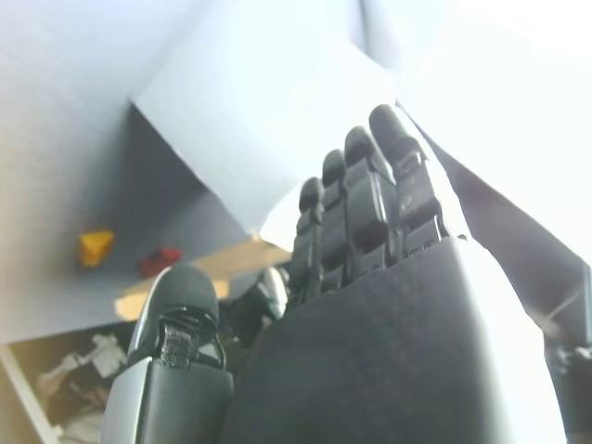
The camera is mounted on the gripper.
1. The point at 105,20 is how far from the point at 284,100?
(A) 1.1 inches
(B) 2.4 inches
(C) 5.2 inches
C
2. what depth is the point at 105,20 at
(A) 8.8 inches
(B) 4.7 inches
A
3. Say the depth of the point at 271,43.
(A) 26.4 inches
(B) 15.8 inches
(C) 9.5 inches
C
4. Determine the distance from the point at 216,52 to the point at 271,43.
(A) 1.2 inches
(B) 1.8 inches
B
